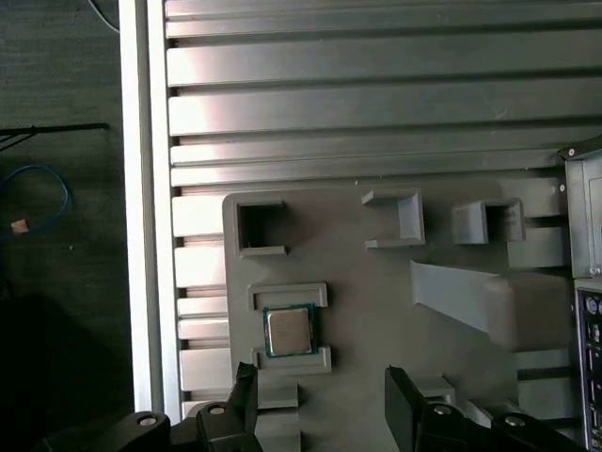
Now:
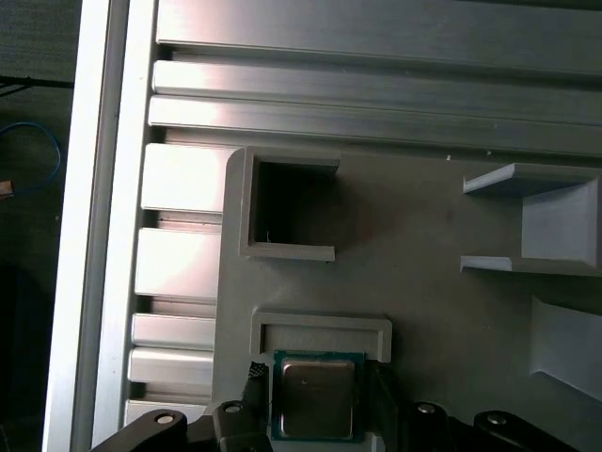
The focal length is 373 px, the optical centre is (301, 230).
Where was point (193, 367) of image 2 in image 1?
[217, 326]
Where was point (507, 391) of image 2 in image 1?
[401, 316]
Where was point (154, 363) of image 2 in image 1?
[193, 327]
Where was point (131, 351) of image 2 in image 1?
[179, 322]
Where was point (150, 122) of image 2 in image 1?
[172, 185]
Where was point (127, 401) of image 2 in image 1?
[180, 351]
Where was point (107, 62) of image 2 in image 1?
[142, 151]
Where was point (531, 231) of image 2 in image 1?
[402, 222]
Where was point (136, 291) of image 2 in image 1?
[178, 286]
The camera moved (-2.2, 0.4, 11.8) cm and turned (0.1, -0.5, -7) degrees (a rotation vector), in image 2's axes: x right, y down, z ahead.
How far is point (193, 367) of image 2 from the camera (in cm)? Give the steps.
In image 1: (217, 326)
Lens distortion: small
Without the rotation = (217, 326) rotated by (-0.1, 0.5, 7) degrees = (209, 316)
Shift in y = 316 - 367 = -51 px
Pixels from centre = 316 - 230 = 86 px
Depth = (focal length * move down - pixels from centre * move ahead) / shift = (373 * 0.4 - 86 * 11.8) / (-51) = (149.2 - 1014.8) / (-51) = -865.6 / (-51) = 17.0 cm
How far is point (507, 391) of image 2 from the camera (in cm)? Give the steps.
In image 1: (401, 316)
Lens distortion: small
Without the rotation = (401, 316) rotated by (-0.1, 0.5, 7) degrees = (393, 329)
Shift in x = 393 - 507 = -114 px
Pixels from centre = 393 - 301 = 92 px
Depth = (focal length * move right - pixels from centre * move ahead) / shift = (373 * (-2.2) - 92 * 11.8) / (-114) = (-820.6 - 1085.6) / (-114) = -1906.2 / (-114) = 16.7 cm
